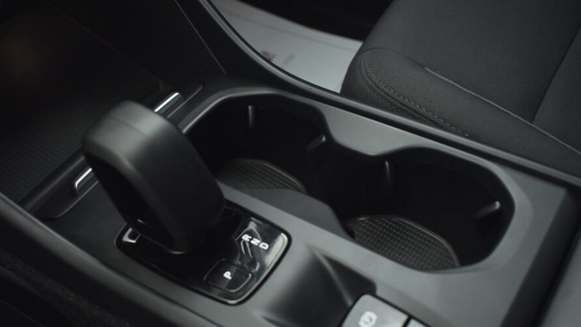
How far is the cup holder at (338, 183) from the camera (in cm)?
38.5
